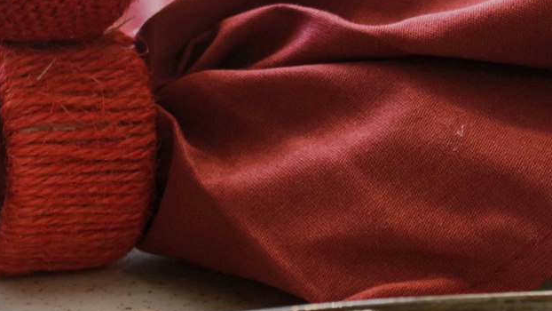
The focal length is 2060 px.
Give me a length estimate for the jute twine wrapping at pixel (x=67, y=153). (in inches)
1.6 in
